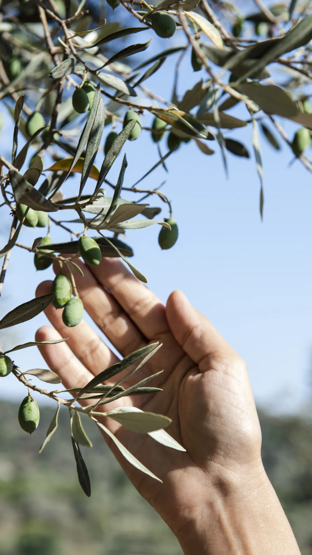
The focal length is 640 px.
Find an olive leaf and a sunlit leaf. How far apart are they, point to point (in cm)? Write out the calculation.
Olive leaf: at (84, 135), depth ~ 35.2 cm
Sunlit leaf: at (127, 453), depth ~ 37.1 cm
Gap across the image ~ 18.2 cm
Depth gap = 37.1 - 35.2 = 1.9 cm
Distance = sqrt(gap across the image**2 + depth gap**2) = sqrt(18.2**2 + 1.9**2) = 18.3 cm
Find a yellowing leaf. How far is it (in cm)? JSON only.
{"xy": [75, 168], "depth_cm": 42.3}
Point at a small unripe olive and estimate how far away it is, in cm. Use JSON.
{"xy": [29, 414], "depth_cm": 37.3}
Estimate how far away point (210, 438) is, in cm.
51.9
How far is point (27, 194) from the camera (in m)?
0.322
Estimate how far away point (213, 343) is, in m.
0.559
